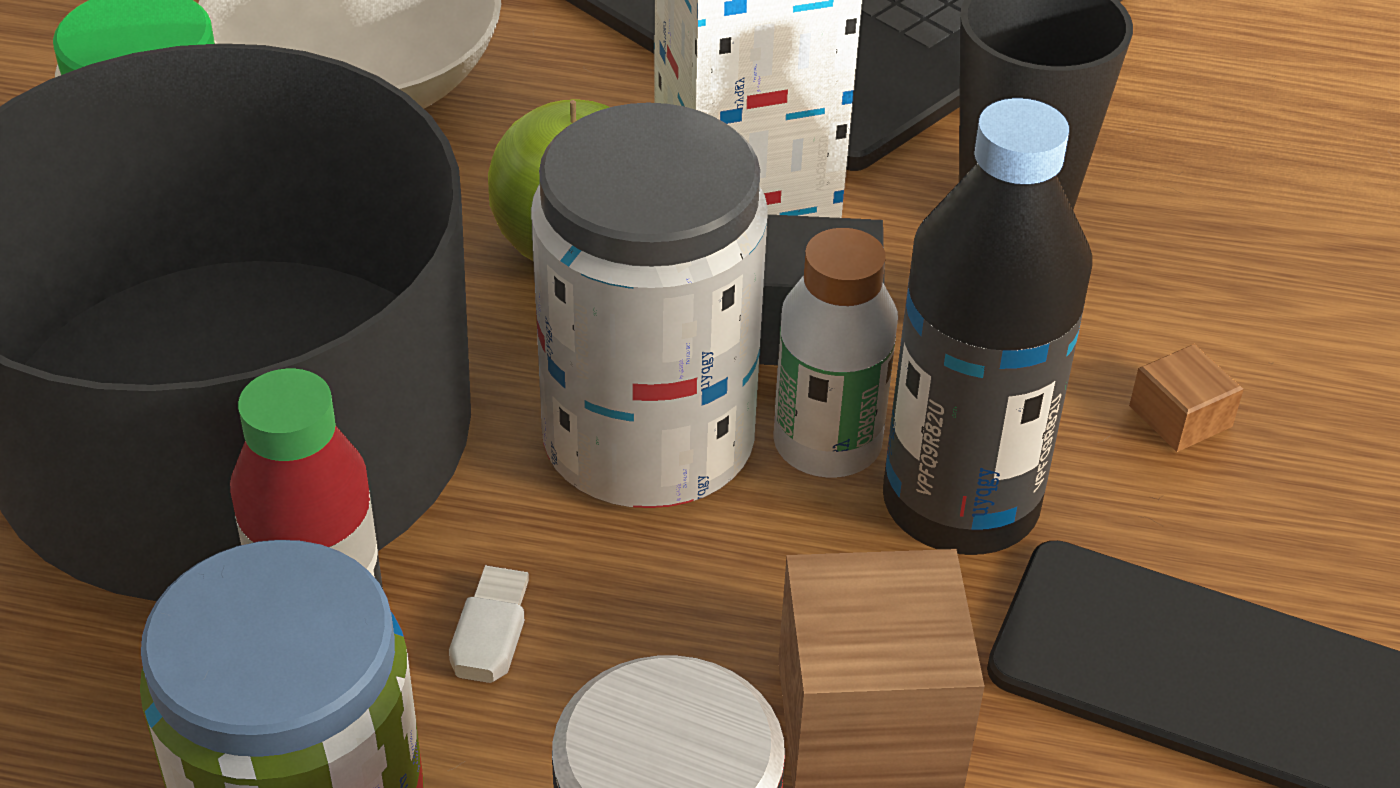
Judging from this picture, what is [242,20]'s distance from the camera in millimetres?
985

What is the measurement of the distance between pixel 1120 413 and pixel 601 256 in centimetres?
25.4

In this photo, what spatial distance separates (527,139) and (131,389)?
24.1 cm

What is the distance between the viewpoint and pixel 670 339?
72.6 centimetres

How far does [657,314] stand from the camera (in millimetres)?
717

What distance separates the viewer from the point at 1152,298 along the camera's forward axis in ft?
2.924

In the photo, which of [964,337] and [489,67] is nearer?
[964,337]

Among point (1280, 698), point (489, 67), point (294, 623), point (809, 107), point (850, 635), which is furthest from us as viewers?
point (489, 67)

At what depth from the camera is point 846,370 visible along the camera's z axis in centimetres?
76.8

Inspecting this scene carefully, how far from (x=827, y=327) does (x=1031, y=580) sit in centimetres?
12.3

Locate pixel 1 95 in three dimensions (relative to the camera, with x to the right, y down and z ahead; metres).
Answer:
(-0.338, -0.145, 0.978)

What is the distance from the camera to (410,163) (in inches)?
31.97

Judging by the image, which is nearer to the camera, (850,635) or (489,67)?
(850,635)

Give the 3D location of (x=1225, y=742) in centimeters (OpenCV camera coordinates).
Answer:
(18.5, 12.3, 71.3)

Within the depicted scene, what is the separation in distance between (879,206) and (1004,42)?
3.69 inches

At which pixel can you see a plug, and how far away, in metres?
[489,626], 0.738 metres

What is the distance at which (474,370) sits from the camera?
2.788 ft

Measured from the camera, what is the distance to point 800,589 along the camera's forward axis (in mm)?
691
